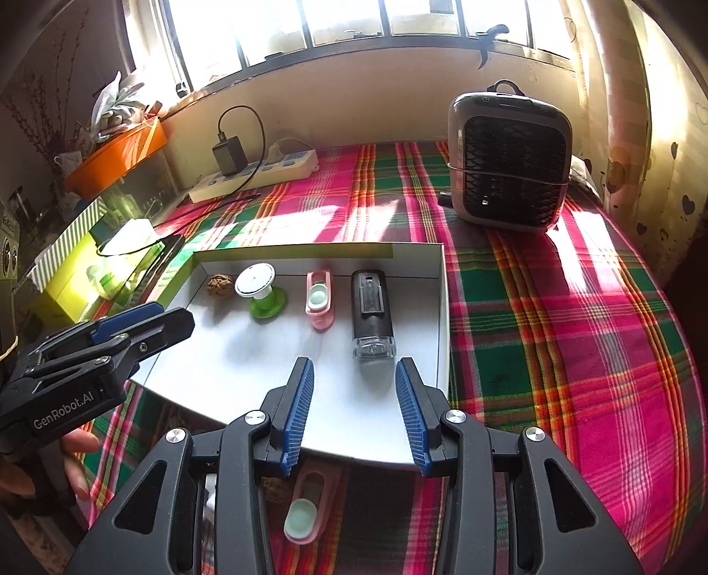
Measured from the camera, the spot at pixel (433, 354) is 17 centimeters away.
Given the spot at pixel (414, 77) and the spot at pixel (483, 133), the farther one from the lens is the spot at pixel (414, 77).
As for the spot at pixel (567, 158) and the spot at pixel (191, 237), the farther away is the spot at pixel (191, 237).
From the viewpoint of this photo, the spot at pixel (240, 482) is 5 centimeters away.
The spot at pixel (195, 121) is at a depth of 43 centimeters.
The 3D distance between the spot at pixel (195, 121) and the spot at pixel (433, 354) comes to 63 centimeters.
